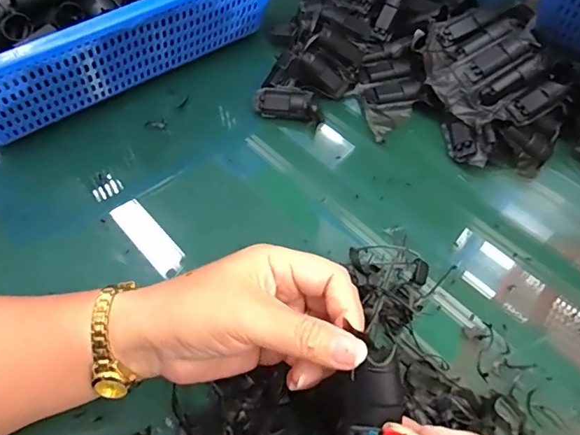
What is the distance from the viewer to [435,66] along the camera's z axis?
0.46 metres

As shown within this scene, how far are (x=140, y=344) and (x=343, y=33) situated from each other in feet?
1.19

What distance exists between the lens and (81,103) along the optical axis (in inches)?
17.66

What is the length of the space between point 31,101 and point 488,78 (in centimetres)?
41.8

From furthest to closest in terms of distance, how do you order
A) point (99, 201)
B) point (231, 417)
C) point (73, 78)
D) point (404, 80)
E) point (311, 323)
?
point (99, 201), point (404, 80), point (73, 78), point (231, 417), point (311, 323)

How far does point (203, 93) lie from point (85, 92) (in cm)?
14.3

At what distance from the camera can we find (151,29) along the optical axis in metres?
0.42

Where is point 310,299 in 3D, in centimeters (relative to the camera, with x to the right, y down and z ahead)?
(1.2, 4.7, 29.5)

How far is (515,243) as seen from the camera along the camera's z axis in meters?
0.80

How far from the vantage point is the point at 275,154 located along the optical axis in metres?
0.65

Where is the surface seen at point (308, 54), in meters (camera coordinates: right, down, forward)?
(0.018, -0.161, 0.446)

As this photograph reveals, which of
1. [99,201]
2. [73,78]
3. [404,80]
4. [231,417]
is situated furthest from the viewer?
[99,201]

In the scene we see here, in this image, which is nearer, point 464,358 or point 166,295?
point 166,295

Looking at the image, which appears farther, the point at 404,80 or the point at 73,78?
the point at 404,80

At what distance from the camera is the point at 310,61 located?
448mm

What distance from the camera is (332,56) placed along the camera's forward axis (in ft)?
1.54

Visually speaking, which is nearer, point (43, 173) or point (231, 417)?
point (231, 417)

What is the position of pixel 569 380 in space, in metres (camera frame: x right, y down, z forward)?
(0.193, 0.109, 0.359)

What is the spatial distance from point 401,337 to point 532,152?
0.723 feet

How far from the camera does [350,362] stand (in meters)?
0.24

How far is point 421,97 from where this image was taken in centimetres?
46.6

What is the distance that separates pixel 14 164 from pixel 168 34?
215 millimetres

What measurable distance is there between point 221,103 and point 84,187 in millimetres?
189
